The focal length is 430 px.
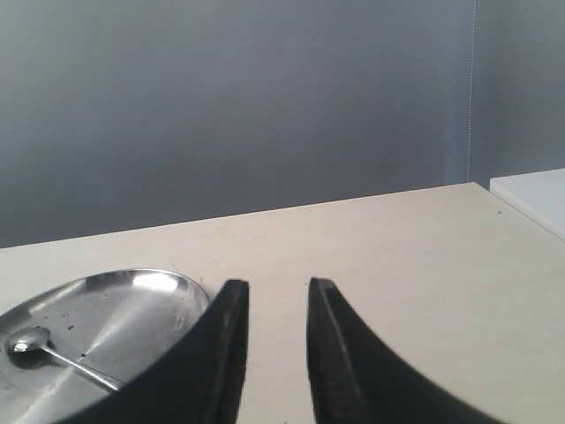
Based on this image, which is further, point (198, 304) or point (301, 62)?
point (301, 62)

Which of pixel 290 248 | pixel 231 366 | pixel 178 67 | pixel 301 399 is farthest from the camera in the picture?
pixel 178 67

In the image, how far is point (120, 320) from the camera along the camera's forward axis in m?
0.478

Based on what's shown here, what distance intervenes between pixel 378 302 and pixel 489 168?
56.4 cm

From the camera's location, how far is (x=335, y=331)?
0.088 meters

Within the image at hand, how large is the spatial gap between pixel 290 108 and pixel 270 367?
554mm

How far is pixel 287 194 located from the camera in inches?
35.96

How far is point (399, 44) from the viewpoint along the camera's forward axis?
818 mm

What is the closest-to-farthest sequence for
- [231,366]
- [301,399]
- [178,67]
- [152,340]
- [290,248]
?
[231,366], [301,399], [152,340], [290,248], [178,67]

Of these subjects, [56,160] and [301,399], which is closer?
[301,399]

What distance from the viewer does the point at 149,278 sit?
528mm

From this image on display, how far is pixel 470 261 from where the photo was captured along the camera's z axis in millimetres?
511

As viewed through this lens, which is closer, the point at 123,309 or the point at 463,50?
the point at 123,309

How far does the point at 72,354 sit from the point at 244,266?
0.210 m

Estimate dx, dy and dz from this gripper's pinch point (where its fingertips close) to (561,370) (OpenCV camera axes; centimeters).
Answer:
(23.0, 11.3, 23.9)

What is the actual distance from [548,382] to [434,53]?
0.639 m

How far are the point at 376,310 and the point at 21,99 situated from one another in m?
0.720

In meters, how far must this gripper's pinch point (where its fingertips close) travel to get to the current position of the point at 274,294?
0.383

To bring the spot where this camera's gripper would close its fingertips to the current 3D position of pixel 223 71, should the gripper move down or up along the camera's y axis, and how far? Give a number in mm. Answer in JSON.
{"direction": "up", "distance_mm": 257}

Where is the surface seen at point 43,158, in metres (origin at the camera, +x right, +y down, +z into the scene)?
(-0.450, -0.067, 0.833)

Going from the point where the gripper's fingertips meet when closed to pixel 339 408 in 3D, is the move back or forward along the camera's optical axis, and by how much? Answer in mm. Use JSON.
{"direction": "back", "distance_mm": 46}

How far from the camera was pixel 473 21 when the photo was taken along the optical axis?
2.684 feet

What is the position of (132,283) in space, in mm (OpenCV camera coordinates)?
(-180, 109, 531)

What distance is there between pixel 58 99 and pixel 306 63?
0.457 metres

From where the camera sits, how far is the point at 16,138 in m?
0.814

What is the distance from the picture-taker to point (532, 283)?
465 millimetres

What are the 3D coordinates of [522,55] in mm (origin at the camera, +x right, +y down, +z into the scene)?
(429, -247, 782)
